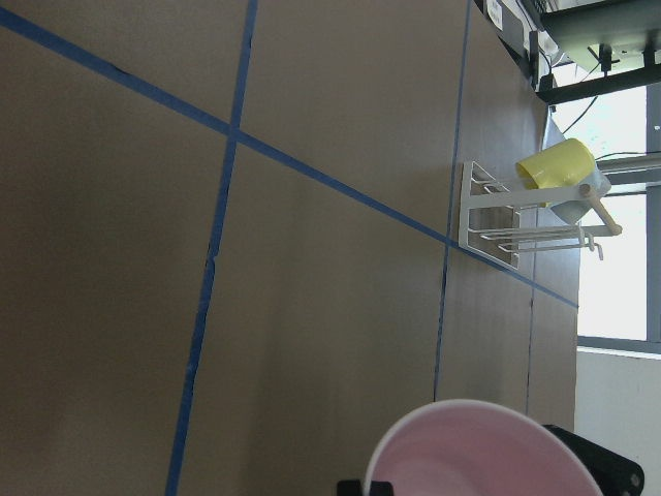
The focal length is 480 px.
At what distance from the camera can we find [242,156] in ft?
1.290

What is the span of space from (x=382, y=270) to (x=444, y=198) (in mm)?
186

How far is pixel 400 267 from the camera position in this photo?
58.3 cm

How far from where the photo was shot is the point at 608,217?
0.708m

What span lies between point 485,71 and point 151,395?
0.727m

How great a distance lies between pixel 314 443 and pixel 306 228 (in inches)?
8.06

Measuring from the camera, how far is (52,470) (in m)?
0.279

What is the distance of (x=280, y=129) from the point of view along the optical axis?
0.427 meters

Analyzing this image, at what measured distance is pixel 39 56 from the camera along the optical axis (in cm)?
27.6

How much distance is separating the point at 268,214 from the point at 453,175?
37.9 centimetres

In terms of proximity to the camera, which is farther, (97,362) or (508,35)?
(508,35)

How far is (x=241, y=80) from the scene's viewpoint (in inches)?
15.48

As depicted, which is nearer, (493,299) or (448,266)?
(448,266)

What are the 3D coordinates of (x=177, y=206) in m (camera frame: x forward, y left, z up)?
(0.346, 0.111, 0.032)

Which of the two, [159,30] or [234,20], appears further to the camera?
[234,20]

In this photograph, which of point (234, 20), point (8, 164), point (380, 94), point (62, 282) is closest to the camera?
point (8, 164)

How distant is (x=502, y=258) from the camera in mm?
847

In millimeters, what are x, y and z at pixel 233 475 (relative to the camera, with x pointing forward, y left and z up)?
(381, 77, -179)

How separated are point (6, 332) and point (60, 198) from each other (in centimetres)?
8.1

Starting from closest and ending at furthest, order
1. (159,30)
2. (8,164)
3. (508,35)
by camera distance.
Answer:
(8,164), (159,30), (508,35)

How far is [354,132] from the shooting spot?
51.5cm

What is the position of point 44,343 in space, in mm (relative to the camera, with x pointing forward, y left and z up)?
(277, 165, -54)

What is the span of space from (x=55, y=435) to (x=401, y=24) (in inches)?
21.89
